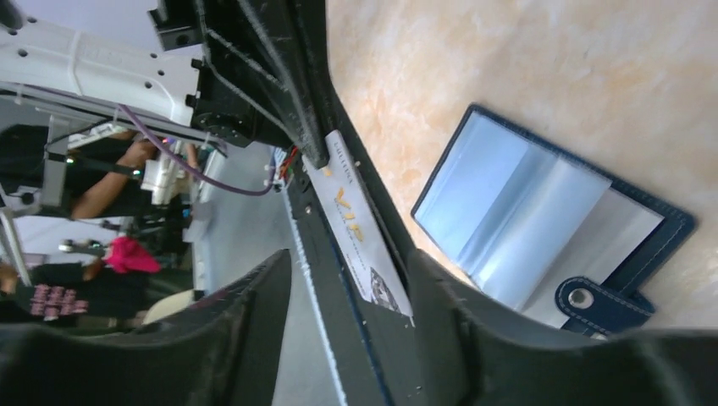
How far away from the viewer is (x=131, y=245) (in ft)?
8.53

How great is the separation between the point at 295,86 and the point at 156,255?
300.0 centimetres

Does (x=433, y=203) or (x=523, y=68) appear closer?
(x=523, y=68)

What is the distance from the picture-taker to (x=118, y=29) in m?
0.62

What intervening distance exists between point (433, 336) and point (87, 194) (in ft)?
5.62

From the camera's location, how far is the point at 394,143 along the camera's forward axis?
0.35 m

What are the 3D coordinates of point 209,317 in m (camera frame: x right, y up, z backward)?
(-0.033, -0.024, -0.079)

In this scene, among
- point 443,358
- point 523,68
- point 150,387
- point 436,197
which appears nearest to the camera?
point 150,387

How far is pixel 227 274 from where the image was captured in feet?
2.25

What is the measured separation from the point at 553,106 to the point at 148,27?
0.68 m

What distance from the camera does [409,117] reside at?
1.114ft

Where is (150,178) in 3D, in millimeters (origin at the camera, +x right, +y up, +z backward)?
(-761, 100, -1323)

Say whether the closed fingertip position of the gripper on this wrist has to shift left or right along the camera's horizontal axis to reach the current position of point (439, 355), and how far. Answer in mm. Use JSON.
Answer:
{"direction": "right", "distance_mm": 23}

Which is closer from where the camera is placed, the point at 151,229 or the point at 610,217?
the point at 610,217

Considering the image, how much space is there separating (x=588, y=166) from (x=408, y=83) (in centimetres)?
19.0

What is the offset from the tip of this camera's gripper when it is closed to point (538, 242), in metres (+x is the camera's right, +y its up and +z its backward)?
(0.104, 0.000, -0.055)

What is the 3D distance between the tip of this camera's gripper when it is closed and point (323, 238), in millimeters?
274

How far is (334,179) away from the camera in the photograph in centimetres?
17.3

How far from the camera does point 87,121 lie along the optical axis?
69.2 cm

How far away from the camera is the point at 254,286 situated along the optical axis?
3.92 inches

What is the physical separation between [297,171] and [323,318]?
200 millimetres

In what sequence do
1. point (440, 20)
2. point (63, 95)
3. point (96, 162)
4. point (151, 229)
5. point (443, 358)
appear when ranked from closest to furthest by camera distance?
point (443, 358), point (440, 20), point (63, 95), point (96, 162), point (151, 229)

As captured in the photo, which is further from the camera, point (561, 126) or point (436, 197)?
point (436, 197)

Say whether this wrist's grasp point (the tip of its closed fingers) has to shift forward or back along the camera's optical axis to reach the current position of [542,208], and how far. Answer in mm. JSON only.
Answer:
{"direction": "forward", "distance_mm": 61}

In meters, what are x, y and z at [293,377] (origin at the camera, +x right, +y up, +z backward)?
(-0.078, -0.203, -0.429)

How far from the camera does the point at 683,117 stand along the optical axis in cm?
17.4
